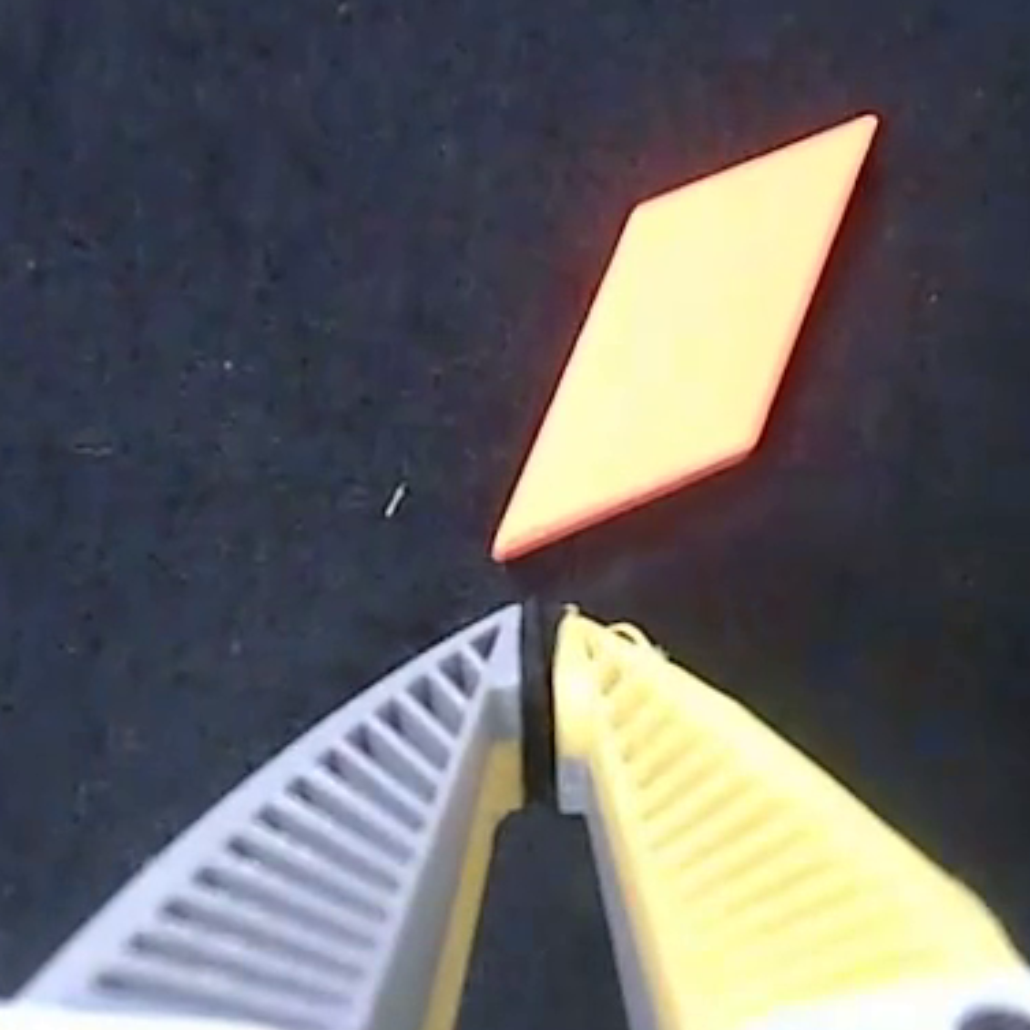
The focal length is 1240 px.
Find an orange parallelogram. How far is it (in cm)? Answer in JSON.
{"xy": [692, 334], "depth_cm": 16.4}
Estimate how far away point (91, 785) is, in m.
0.151
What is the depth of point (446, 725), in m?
0.111
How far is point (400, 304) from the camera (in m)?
0.165
